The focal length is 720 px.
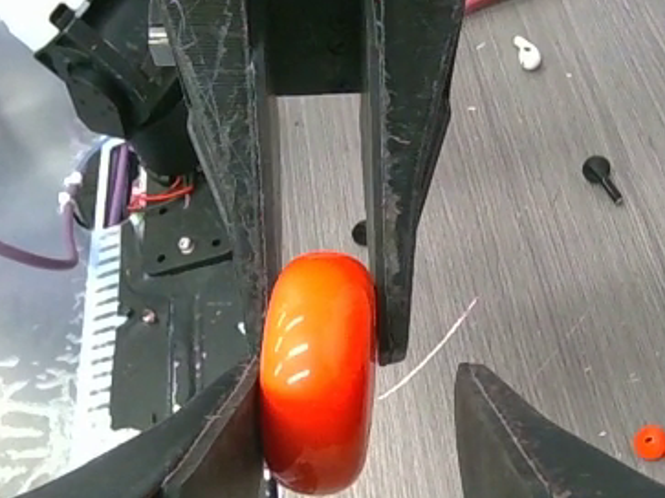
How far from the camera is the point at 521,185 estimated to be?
1.419 feet

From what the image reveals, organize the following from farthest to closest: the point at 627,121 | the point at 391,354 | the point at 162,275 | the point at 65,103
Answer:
the point at 65,103 → the point at 162,275 → the point at 627,121 → the point at 391,354

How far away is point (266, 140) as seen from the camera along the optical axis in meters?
0.147

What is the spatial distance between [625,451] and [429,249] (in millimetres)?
160

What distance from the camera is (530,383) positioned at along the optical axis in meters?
0.368

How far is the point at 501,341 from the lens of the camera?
38.6 cm

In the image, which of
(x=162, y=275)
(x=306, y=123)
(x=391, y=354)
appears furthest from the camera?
(x=306, y=123)

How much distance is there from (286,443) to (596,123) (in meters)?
0.370

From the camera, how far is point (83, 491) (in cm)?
8.1

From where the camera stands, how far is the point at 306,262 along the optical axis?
0.468ft

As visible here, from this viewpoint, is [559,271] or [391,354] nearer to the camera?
[391,354]

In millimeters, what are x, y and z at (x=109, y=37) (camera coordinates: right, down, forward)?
(-122, -116, 408)

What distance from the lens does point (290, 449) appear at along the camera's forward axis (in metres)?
0.129

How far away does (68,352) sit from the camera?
480 mm

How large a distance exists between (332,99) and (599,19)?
0.623 ft

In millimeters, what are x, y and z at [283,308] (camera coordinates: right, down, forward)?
(-9, 11, 134)

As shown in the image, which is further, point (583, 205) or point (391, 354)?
point (583, 205)

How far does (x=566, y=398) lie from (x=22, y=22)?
350mm

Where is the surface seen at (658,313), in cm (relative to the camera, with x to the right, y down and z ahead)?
(17.0, 3.4, 36.4)

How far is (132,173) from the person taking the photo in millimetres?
563

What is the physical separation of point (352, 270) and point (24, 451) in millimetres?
386

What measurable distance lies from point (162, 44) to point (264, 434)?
0.111m

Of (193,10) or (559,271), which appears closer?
(193,10)
